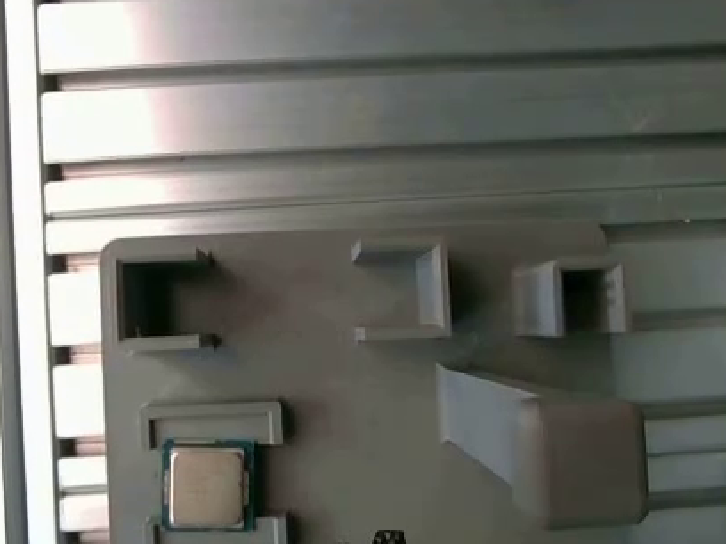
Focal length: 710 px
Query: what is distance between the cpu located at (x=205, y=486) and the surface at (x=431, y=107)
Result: approximately 0.189 m
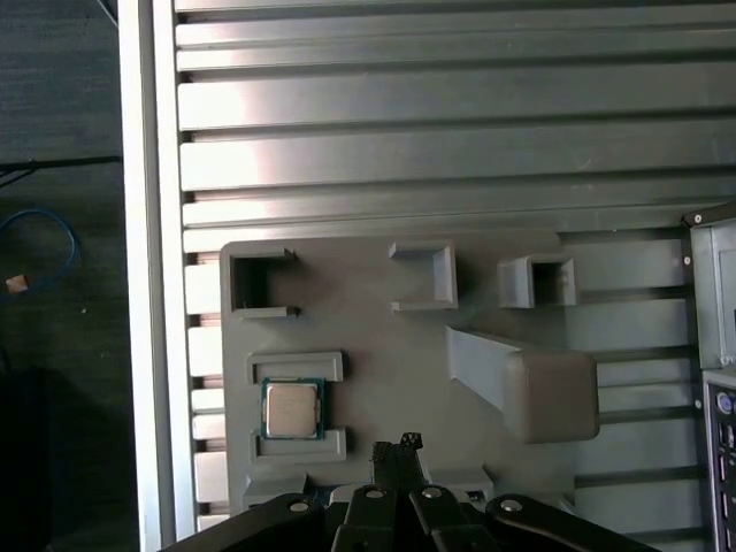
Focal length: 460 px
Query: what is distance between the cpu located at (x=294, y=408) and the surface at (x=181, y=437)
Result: approximately 0.082 m
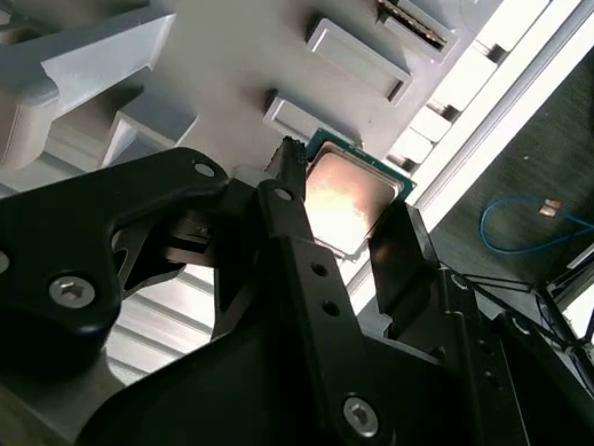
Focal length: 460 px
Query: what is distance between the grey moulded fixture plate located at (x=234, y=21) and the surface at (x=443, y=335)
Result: approximately 0.204 m
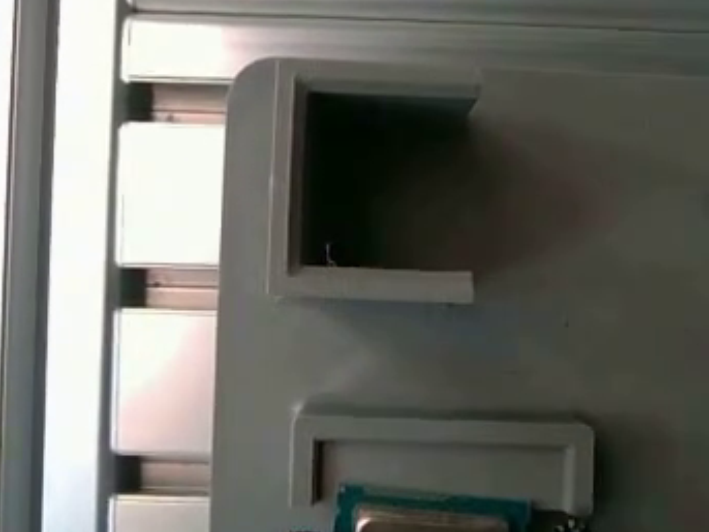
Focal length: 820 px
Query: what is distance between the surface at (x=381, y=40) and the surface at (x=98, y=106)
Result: approximately 0.063 m
